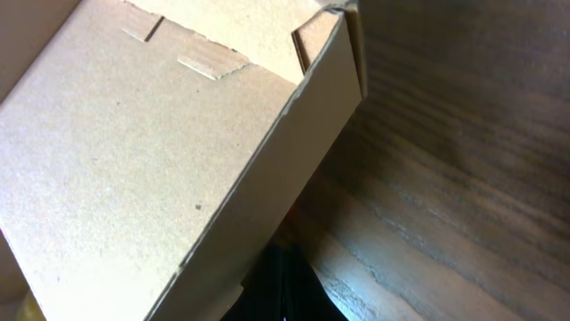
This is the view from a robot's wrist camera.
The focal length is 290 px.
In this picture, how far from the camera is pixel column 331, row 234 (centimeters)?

about 15.9 centimeters

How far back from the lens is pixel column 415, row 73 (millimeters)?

about 143 millimeters

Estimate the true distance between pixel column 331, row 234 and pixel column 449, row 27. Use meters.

about 0.119 meters

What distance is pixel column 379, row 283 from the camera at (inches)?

about 5.7 inches

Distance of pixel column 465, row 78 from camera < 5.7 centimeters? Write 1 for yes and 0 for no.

0

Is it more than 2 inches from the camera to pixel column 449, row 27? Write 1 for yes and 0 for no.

1

